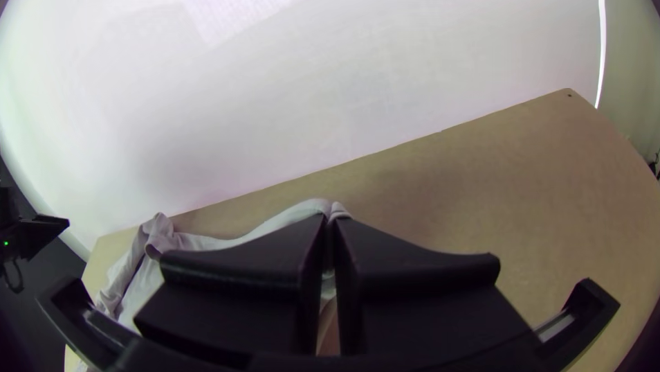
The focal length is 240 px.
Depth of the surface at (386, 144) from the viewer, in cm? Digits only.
27.6
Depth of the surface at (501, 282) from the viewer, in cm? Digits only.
12.5
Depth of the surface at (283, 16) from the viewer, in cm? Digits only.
18.5
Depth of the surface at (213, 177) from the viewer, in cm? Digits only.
31.8
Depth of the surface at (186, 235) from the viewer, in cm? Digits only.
28.7
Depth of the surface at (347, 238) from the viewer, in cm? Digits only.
6.8
